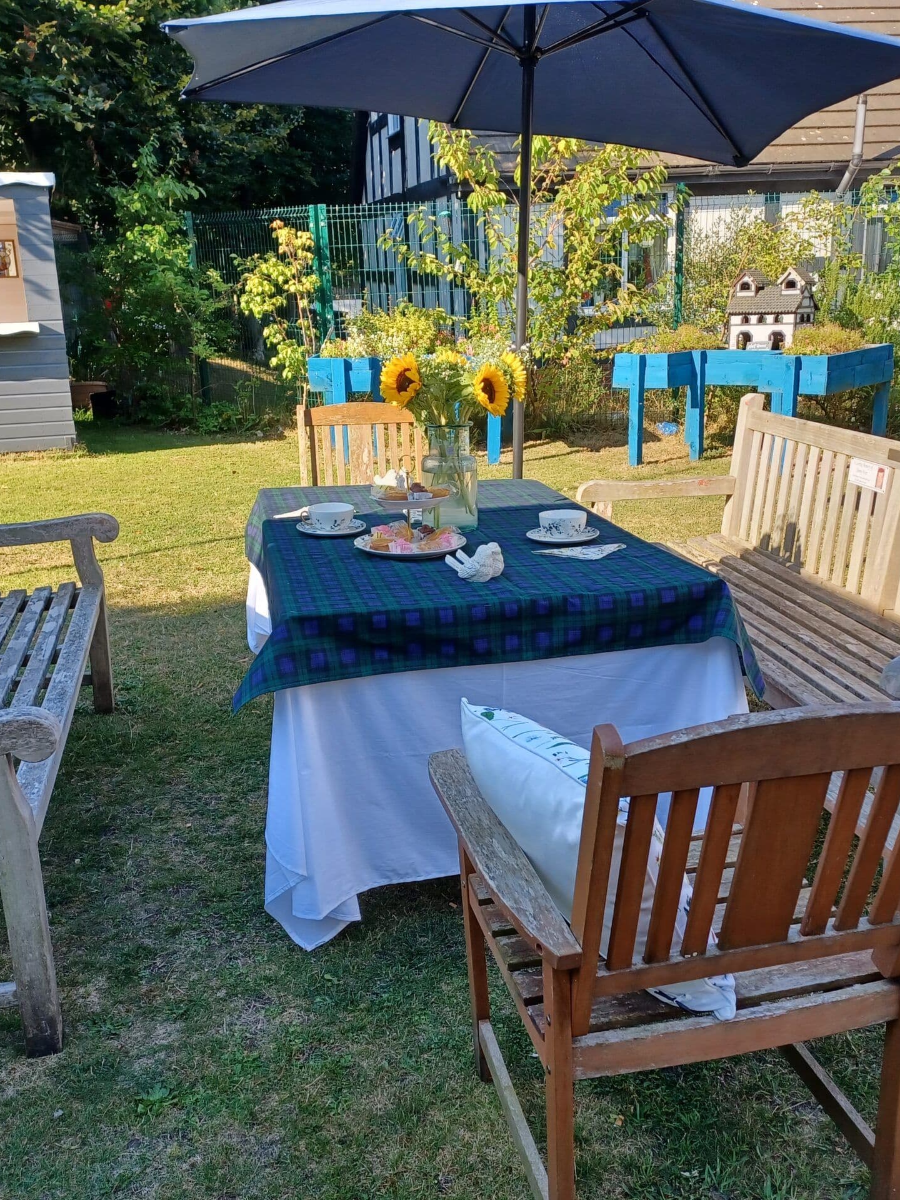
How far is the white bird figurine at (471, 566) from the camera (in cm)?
283.0
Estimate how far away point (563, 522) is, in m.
3.268
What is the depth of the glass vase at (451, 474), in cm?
332.8
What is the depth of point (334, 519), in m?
3.369
